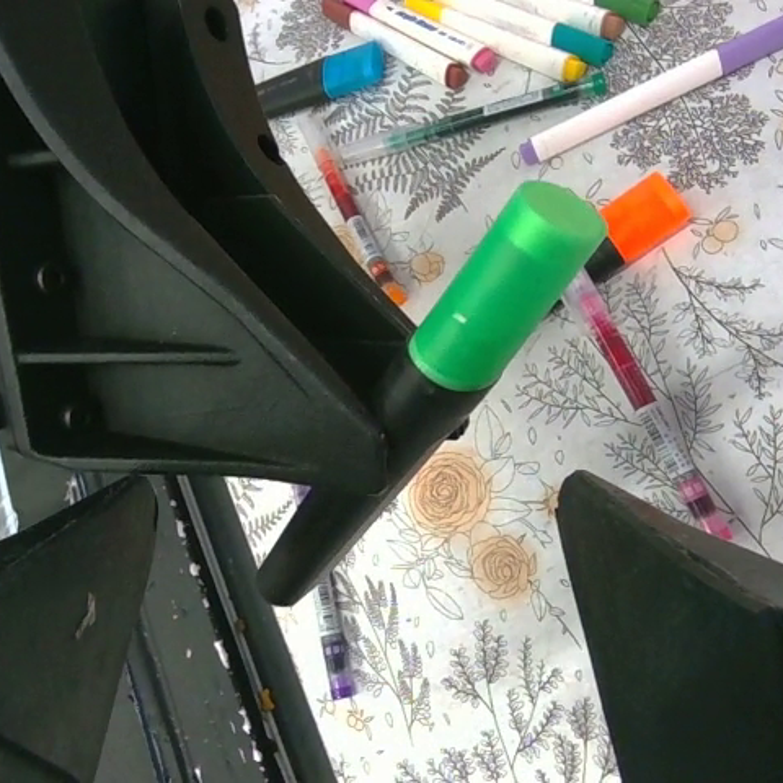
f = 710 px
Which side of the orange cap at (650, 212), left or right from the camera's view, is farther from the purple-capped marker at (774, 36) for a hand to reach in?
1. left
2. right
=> 1.
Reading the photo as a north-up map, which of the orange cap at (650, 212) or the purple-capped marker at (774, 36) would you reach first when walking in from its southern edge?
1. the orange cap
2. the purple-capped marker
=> 1.
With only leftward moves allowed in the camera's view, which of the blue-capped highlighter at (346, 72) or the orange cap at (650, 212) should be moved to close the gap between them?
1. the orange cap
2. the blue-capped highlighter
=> 1.
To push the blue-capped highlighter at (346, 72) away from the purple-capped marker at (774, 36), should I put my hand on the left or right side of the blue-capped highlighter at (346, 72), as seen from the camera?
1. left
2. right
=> 2.
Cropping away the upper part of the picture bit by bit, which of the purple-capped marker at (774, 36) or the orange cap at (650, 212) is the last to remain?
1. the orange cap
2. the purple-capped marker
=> 1.
